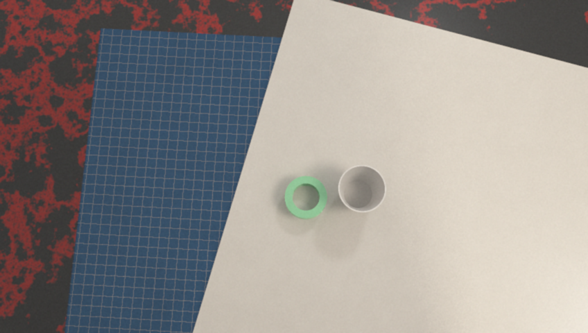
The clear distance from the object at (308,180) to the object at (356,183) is 0.6 inches.
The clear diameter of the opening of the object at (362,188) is 2.0 inches.
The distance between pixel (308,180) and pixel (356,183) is 2.4 inches.
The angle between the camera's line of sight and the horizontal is 80°.
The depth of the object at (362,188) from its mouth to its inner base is 1.9 inches.
